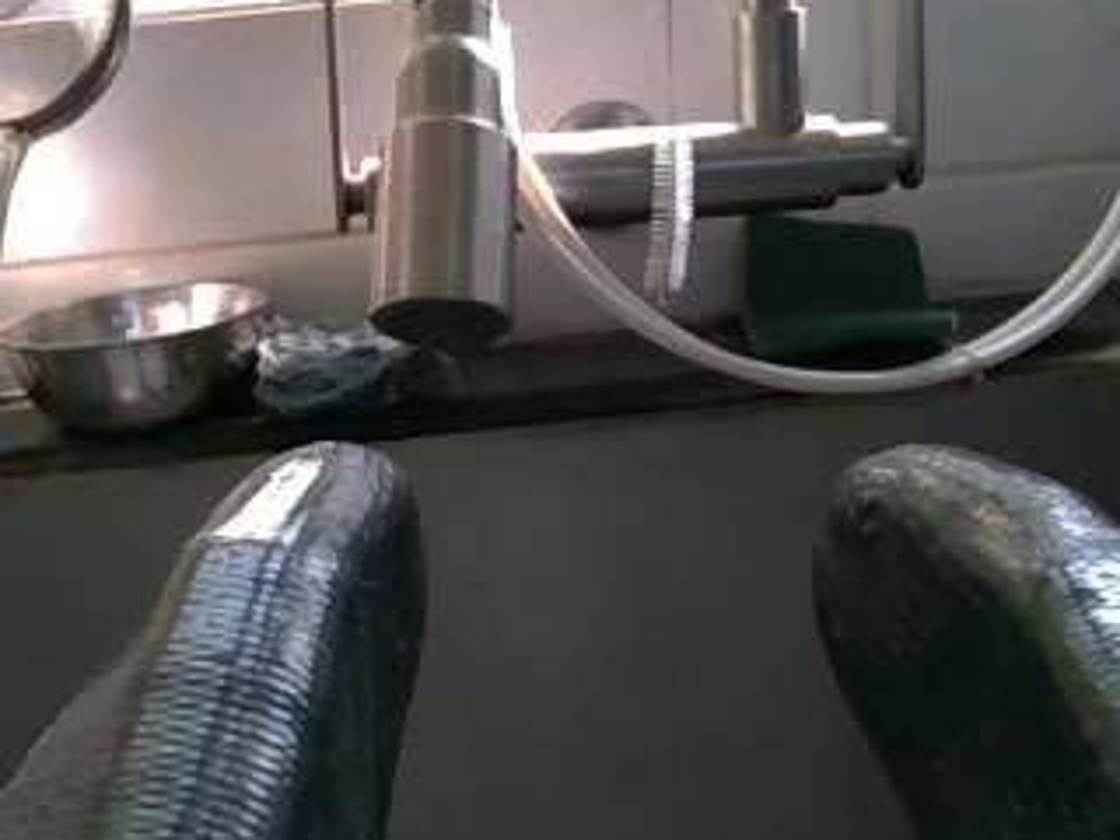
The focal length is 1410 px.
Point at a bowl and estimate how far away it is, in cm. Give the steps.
Position in the image: (124, 358)
Edges: (21, 379), (256, 339)
Apparent span = √((256 - 21)² + (379 - 339)²) = 238 px
True span ≈ 6.9 cm
Distance = focal length × true span / apparent span = 1410 × 6.9 / 238 = 40.9 cm
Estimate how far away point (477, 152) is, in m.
0.216
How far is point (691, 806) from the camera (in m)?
0.461
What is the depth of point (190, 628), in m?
0.070
